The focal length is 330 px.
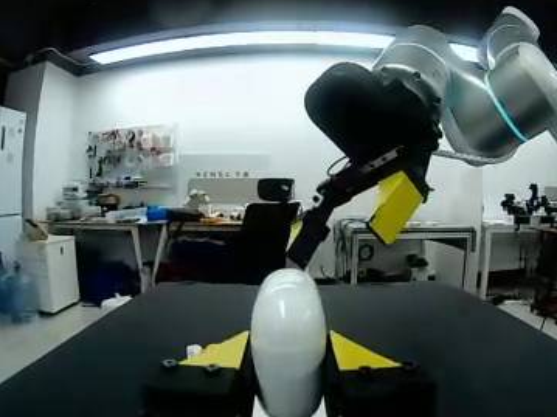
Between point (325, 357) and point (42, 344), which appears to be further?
point (42, 344)

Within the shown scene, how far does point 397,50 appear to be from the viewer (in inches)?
13.05

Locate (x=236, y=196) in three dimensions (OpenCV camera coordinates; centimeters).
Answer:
(-40.3, -11.9, 313.6)

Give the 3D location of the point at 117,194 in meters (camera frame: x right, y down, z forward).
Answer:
(-1.745, -0.154, 3.237)

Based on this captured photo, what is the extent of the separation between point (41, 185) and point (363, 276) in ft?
11.307

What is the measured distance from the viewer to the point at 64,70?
3.062m

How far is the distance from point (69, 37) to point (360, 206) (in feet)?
12.590

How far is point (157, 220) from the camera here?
2.728 metres

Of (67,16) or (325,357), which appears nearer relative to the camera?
(325,357)

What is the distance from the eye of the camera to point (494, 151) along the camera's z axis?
33.8cm

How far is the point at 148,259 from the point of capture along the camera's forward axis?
300.0 centimetres

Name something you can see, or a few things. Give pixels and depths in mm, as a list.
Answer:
- case (290, 340): 94 mm

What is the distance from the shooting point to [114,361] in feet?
1.093

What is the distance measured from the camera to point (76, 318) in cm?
215.9

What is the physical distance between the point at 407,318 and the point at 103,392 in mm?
459

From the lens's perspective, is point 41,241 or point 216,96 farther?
point 216,96

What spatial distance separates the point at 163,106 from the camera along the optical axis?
128.07 inches

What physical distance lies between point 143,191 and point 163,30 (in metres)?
1.708
